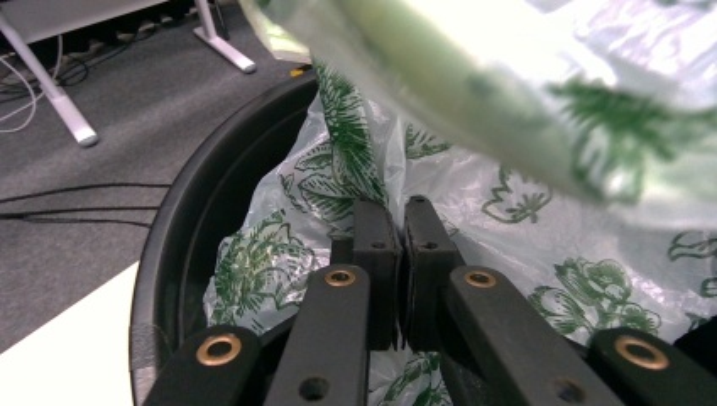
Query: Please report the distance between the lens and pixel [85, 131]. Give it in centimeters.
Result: 142.1 centimeters
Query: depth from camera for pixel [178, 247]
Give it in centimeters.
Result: 14.4 centimeters
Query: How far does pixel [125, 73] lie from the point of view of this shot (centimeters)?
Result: 172.2 centimeters
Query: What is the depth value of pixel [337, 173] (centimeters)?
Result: 11.9 centimeters
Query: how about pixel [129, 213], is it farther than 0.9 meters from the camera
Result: yes
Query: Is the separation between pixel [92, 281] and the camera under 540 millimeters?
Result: no
